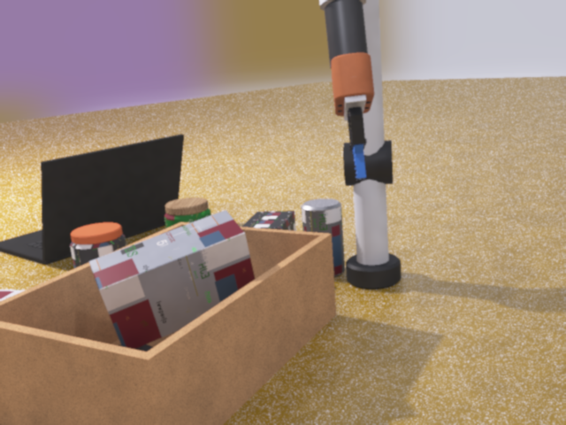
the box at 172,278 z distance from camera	28.1 inches
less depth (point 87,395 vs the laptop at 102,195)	point 87,395
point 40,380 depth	24.3 inches
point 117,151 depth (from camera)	48.9 inches
